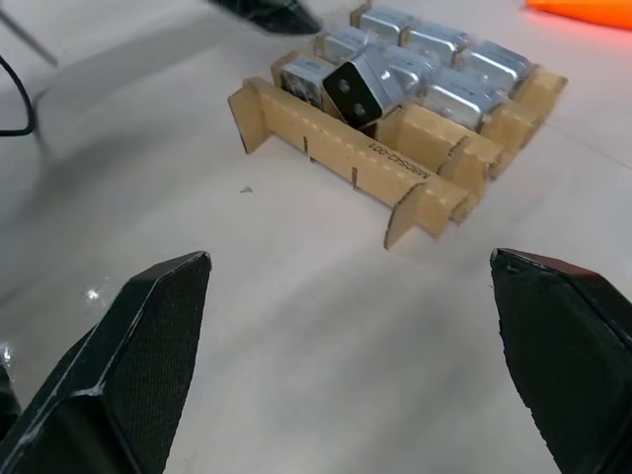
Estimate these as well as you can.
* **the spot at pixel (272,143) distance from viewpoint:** 30.4 cm
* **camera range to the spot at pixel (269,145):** 30.3 cm
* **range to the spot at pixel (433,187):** 22.5 cm
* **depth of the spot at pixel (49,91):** 36.2 cm
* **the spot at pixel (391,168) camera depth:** 23.4 cm
